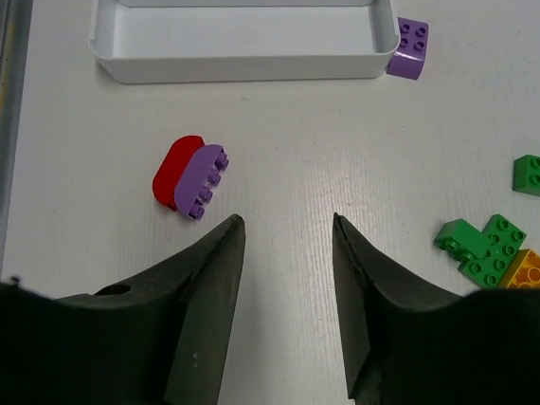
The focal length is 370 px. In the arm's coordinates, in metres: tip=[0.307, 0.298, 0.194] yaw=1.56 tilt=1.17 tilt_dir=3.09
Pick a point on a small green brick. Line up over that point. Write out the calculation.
Small green brick: pixel (466, 244)
Where the gripper would land: (274, 259)
Offset right in the image ≈ 0.156 m
Offset up in the image ≈ 0.013 m
Image right, in the arm's axes = (cos(yaw), sin(yaw)) = (cos(1.56), sin(1.56)) = (0.011, 1.000)
Image up, in the arm's axes = (-sin(yaw), cos(yaw)) = (-1.000, 0.011)
Move = offset right × image right + offset up × image up = 0.156 × (0.011, 1.000) + 0.013 × (-1.000, 0.011) = (-0.011, 0.156) m
Goal = tip + move = (0.307, 0.298) + (-0.011, 0.156) = (0.296, 0.454) m
Distance to move = √((-0.011)² + 0.156²) = 0.156 m
Lined up already (within 0.02 m)? 0.156 ≥ 0.02, so no
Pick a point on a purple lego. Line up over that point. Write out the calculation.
Purple lego: pixel (201, 174)
Where the gripper would land: (274, 259)
Offset right in the image ≈ -0.063 m
Offset up in the image ≈ 0.063 m
Image right, in the arm's axes = (cos(yaw), sin(yaw)) = (cos(1.56), sin(1.56)) = (0.011, 1.000)
Image up, in the arm's axes = (-sin(yaw), cos(yaw)) = (-1.000, 0.011)
Move = offset right × image right + offset up × image up = -0.063 × (0.011, 1.000) + 0.063 × (-1.000, 0.011) = (-0.064, -0.062) m
Goal = tip + move = (0.307, 0.298) + (-0.064, -0.062) = (0.243, 0.236) m
Distance to move = √((-0.064)² + (-0.062)²) = 0.089 m
Lined up already (within 0.02 m)? 0.089 ≥ 0.02, so no
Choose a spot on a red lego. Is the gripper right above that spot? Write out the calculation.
Red lego: pixel (167, 177)
Where the gripper would land: (274, 259)
Offset right in the image ≈ -0.089 m
Offset up in the image ≈ 0.059 m
Image right, in the arm's axes = (cos(yaw), sin(yaw)) = (cos(1.56), sin(1.56)) = (0.011, 1.000)
Image up, in the arm's axes = (-sin(yaw), cos(yaw)) = (-1.000, 0.011)
Move = offset right × image right + offset up × image up = -0.089 × (0.011, 1.000) + 0.059 × (-1.000, 0.011) = (-0.060, -0.088) m
Goal = tip + move = (0.307, 0.298) + (-0.060, -0.088) = (0.247, 0.210) m
Distance to move = √((-0.060)² + (-0.088)²) = 0.107 m
Lined up (within 0.02 m)? 0.107 ≥ 0.02, so no
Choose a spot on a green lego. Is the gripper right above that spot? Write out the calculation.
Green lego: pixel (535, 173)
Where the gripper would land: (274, 259)
Offset right in the image ≈ 0.234 m
Offset up in the image ≈ 0.080 m
Image right, in the arm's axes = (cos(yaw), sin(yaw)) = (cos(1.56), sin(1.56)) = (0.011, 1.000)
Image up, in the arm's axes = (-sin(yaw), cos(yaw)) = (-1.000, 0.011)
Move = offset right × image right + offset up × image up = 0.234 × (0.011, 1.000) + 0.080 × (-1.000, 0.011) = (-0.077, 0.235) m
Goal = tip + move = (0.307, 0.298) + (-0.077, 0.235) = (0.230, 0.533) m
Distance to move = √((-0.077)² + 0.235²) = 0.247 m
Lined up (within 0.02 m)? 0.247 ≥ 0.02, so no
